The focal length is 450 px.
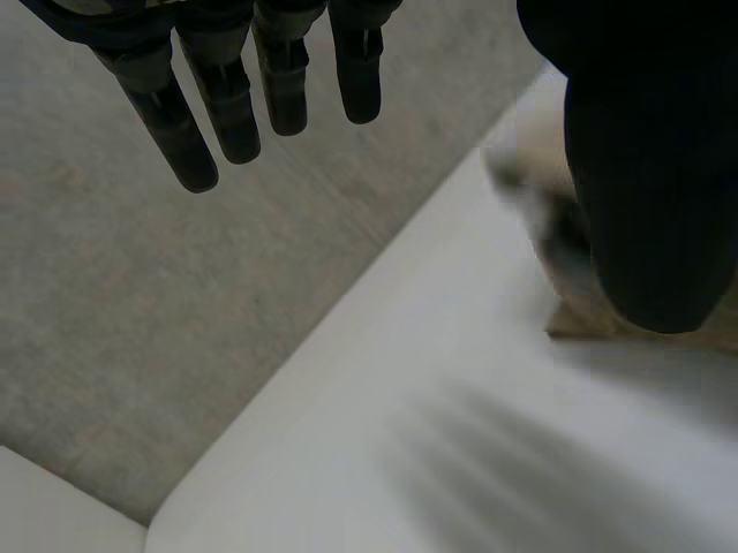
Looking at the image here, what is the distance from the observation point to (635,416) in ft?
0.810

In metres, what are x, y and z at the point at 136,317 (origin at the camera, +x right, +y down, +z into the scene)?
(-0.335, 0.053, 0.645)

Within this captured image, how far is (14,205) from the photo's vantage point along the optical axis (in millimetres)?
582

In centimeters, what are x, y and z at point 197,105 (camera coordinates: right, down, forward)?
(-24.8, -25.2, 64.6)

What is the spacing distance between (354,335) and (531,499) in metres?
0.359

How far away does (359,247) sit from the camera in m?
0.759

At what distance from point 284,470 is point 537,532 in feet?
0.985

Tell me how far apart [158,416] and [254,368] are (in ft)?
0.502

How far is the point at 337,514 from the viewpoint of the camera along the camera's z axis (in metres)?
0.363

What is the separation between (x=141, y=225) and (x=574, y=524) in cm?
62.5

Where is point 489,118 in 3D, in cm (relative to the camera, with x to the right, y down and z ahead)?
(21.9, -29.8, 82.7)

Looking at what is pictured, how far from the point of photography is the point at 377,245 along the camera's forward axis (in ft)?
2.525

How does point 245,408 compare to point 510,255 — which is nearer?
point 510,255

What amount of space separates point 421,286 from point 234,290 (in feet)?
0.994

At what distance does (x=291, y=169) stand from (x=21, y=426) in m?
0.519

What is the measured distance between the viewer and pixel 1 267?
1.911 feet

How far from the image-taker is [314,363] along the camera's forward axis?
62.7 centimetres

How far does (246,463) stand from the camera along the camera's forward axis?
0.553 meters

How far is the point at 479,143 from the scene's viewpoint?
821 mm

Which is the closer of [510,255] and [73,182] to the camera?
[510,255]

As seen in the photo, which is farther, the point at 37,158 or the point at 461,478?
the point at 37,158

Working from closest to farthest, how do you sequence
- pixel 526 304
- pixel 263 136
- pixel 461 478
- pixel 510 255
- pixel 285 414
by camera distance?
pixel 461 478 → pixel 526 304 → pixel 510 255 → pixel 285 414 → pixel 263 136

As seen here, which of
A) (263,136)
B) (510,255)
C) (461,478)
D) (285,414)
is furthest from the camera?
(263,136)
